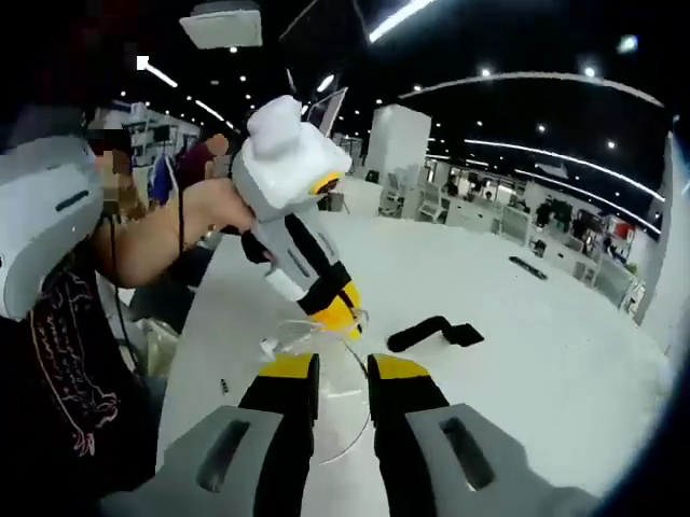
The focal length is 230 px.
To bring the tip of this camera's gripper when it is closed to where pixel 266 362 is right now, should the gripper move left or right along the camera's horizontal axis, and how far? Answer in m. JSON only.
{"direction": "left", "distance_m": 0.076}

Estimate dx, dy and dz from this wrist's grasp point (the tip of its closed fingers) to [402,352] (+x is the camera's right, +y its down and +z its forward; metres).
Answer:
(0.047, 0.039, 0.078)

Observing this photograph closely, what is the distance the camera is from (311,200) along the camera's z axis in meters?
0.185

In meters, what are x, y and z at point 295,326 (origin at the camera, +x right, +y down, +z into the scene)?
(-0.048, 0.071, 0.220)

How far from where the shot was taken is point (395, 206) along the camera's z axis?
4284 millimetres

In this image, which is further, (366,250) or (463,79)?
(463,79)

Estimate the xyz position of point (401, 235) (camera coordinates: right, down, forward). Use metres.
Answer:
(0.158, -0.059, 0.600)

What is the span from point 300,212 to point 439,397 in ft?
0.597

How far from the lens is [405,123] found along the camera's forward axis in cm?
402.1

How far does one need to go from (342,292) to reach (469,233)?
2.682 feet

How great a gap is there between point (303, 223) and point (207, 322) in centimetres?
13.9

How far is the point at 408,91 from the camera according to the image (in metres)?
3.349

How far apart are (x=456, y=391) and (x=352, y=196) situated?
2.162m

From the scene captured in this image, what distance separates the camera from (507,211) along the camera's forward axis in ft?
6.577

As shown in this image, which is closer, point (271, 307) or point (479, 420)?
point (479, 420)

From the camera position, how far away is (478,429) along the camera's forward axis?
0.139 feet

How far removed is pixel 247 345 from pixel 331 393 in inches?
3.41

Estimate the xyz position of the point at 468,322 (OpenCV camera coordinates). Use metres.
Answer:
(0.169, 0.088, 0.265)

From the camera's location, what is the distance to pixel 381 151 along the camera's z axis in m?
4.400

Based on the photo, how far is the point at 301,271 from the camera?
0.179 m

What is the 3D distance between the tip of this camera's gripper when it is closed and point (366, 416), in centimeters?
6.4

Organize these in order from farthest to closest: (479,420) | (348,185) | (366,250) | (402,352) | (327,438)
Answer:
(348,185), (366,250), (402,352), (327,438), (479,420)

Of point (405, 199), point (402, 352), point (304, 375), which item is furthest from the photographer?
point (405, 199)

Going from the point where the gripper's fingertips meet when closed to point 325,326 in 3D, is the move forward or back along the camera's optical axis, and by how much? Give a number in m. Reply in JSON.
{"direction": "forward", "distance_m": 0.069}

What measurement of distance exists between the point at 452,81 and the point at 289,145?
3.990 metres

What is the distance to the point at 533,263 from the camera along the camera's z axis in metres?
0.613

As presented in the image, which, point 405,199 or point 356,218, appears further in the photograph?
point 405,199
